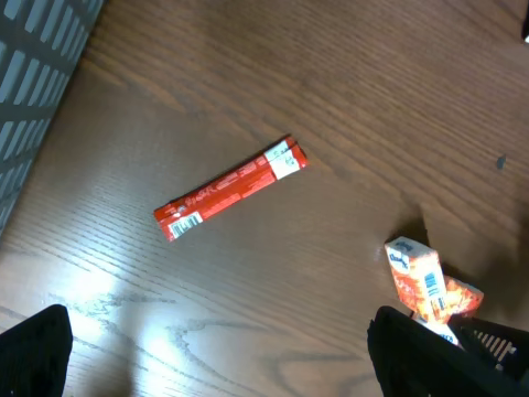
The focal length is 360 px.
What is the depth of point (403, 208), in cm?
38.5
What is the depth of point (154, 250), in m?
0.364
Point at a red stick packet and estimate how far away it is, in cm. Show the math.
Location: (282, 160)
Edges: (161, 226), (300, 149)
Apparent size = sqrt((300 - 161)^2 + (226 - 149)^2) = 159 px
Actual size ≈ 15.7 cm
Depth = focal length * actual size / apparent size = 360 * 15.7 / 159 = 35.5 cm
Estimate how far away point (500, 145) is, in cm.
38.3
